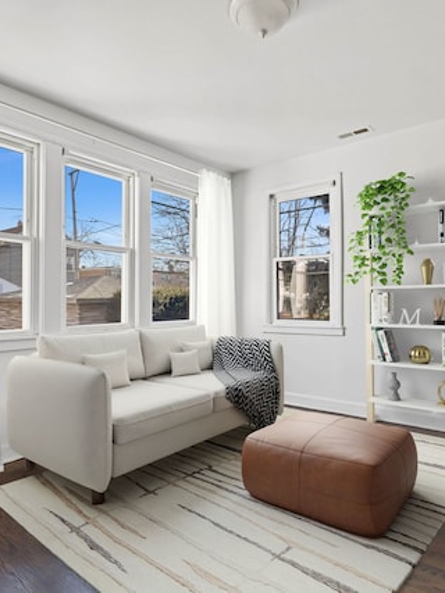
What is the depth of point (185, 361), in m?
3.398
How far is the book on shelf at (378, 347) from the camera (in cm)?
356.8
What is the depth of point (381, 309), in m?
3.592
